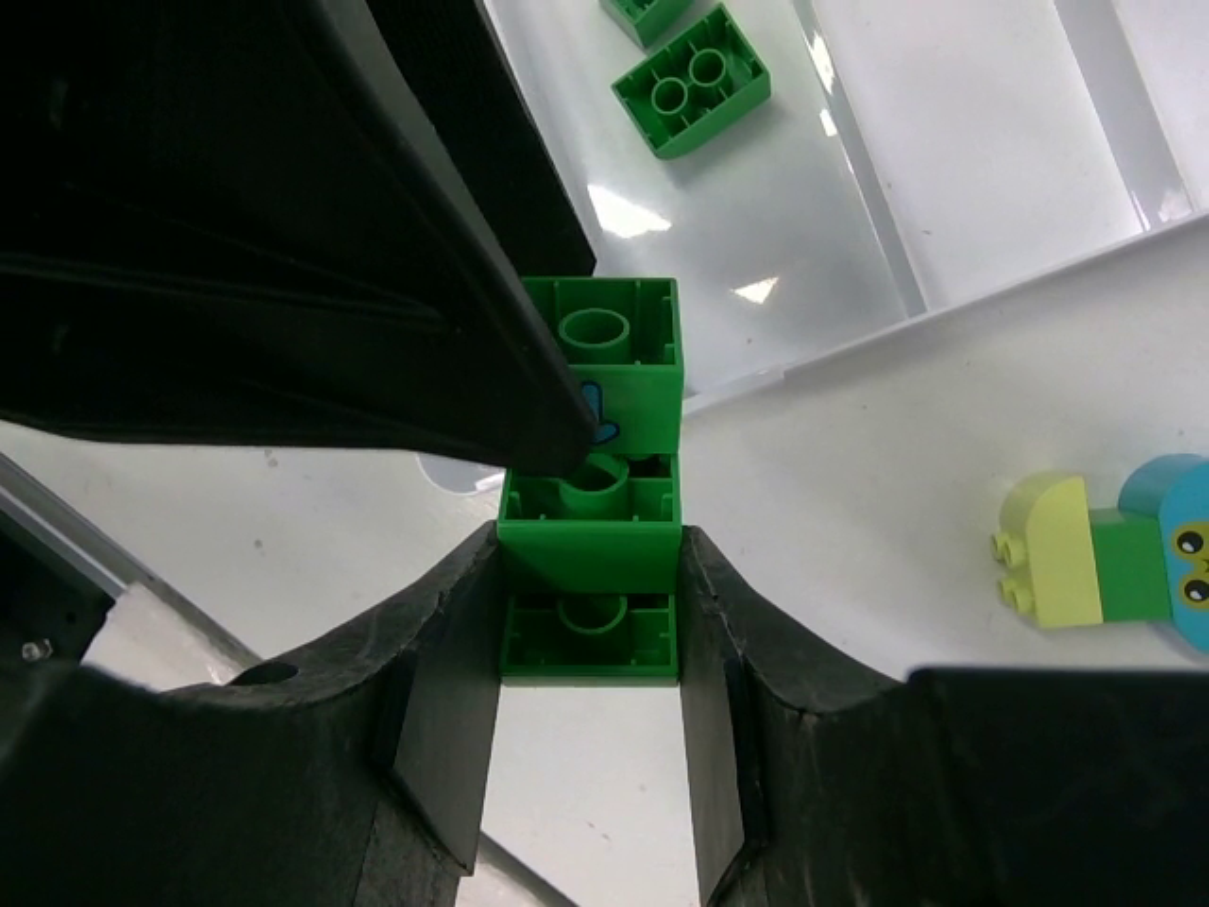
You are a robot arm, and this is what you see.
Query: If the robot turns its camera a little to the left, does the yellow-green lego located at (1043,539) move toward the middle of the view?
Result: no
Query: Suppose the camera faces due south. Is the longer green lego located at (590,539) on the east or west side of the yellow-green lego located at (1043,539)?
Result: east
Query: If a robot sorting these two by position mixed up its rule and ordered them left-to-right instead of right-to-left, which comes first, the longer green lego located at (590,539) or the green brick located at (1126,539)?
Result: the longer green lego
